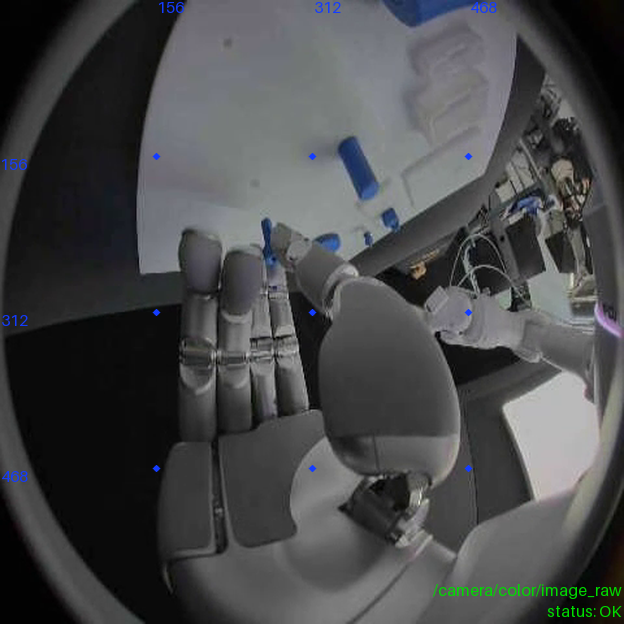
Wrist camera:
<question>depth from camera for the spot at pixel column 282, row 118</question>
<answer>Measured from the camera, the spot at pixel column 282, row 118 is 7.8 centimetres away.</answer>
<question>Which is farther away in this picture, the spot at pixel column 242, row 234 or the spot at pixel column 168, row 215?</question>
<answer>Comparing how far the spot at pixel column 242, row 234 and the spot at pixel column 168, row 215 are from the camera, the farther is the spot at pixel column 242, row 234.</answer>
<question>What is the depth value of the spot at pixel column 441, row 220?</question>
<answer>Relative to the camera, the spot at pixel column 441, row 220 sits at a depth of 37.1 centimetres.</answer>
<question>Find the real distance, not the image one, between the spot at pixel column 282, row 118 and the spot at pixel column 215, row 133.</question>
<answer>The distance of the spot at pixel column 282, row 118 from the spot at pixel column 215, row 133 is about 3.9 centimetres.</answer>
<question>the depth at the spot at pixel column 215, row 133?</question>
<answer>Seen from the camera, the spot at pixel column 215, row 133 lies at a depth of 6.9 centimetres.</answer>
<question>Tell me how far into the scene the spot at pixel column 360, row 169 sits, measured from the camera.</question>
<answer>The camera sees the spot at pixel column 360, row 169 at a depth of 9.8 centimetres.</answer>
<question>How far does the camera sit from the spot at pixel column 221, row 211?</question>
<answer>The distance between the lens and the spot at pixel column 221, row 211 is 12.8 centimetres.</answer>
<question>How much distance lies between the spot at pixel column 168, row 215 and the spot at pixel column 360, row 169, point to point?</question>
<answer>Measured point to point, the spot at pixel column 168, row 215 and the spot at pixel column 360, row 169 are 14.2 centimetres apart.</answer>
